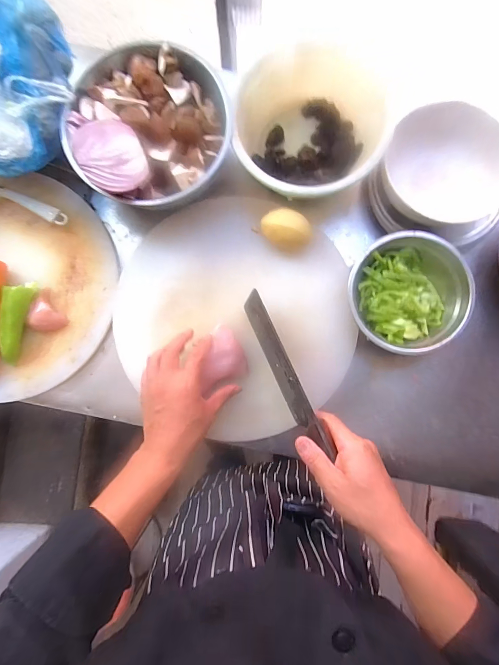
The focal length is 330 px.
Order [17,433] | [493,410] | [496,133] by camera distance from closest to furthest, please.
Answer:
[496,133] < [493,410] < [17,433]

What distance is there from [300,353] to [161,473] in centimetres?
25.1

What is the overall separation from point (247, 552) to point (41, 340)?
16.36 inches

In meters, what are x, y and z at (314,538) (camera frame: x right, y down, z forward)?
(0.104, 0.328, 0.525)

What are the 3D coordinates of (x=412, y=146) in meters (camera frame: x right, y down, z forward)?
(0.242, -0.276, 0.487)

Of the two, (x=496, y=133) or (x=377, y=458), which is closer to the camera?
(x=377, y=458)

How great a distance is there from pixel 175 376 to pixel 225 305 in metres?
0.14

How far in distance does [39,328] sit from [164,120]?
1.177 ft

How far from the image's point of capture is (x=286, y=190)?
451 mm

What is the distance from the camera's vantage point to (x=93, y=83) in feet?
1.55

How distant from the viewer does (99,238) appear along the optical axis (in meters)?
0.53

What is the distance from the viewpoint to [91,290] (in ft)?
1.68

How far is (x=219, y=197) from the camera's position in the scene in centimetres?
51.3

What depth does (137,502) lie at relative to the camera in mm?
372

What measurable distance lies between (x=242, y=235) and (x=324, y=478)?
1.169ft

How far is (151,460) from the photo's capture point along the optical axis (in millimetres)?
398

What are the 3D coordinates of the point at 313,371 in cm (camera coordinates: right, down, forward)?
(9.8, 6.0, 50.0)

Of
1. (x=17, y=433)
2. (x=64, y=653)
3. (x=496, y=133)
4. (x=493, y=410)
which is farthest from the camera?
(x=17, y=433)

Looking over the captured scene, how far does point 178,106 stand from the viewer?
480 millimetres

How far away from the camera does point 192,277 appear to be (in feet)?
1.69

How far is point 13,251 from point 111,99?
0.891 feet

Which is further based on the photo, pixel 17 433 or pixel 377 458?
pixel 17 433

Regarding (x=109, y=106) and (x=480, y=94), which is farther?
(x=480, y=94)
